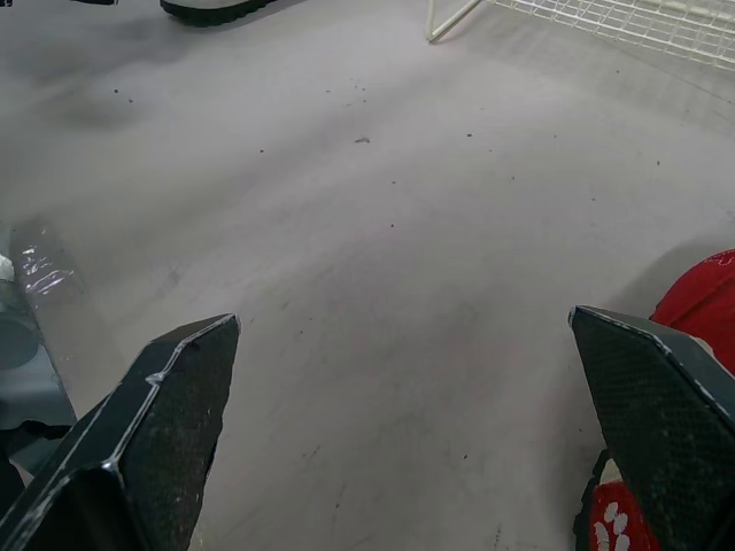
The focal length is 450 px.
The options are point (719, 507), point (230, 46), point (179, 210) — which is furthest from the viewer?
point (230, 46)

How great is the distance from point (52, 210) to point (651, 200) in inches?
11.04

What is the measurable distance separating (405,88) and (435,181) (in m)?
0.077

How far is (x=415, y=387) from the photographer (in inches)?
6.18

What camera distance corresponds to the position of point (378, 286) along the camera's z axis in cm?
18.2

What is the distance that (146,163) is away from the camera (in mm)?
224

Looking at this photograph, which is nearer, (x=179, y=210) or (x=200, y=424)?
(x=200, y=424)

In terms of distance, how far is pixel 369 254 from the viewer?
191 millimetres

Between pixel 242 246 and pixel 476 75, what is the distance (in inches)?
6.92

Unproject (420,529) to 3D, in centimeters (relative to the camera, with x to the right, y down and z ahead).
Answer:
(1.6, 7.4, 13.1)

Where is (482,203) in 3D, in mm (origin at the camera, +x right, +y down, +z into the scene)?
(53, -34, 205)

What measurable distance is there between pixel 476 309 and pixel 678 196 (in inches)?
4.61

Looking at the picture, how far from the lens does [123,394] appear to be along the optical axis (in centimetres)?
6.5

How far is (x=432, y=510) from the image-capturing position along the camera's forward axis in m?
0.134

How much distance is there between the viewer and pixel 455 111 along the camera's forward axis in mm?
245

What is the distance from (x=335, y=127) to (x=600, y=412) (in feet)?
0.636

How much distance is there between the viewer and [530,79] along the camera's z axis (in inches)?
10.32

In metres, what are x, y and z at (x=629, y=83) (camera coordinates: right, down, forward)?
(0.154, -0.114, 0.257)

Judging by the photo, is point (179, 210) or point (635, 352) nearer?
point (635, 352)

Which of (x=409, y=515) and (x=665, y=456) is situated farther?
(x=409, y=515)

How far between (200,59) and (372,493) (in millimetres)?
270

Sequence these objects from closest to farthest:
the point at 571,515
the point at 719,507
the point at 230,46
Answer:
the point at 719,507 < the point at 571,515 < the point at 230,46

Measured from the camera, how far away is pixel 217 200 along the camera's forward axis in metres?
0.209
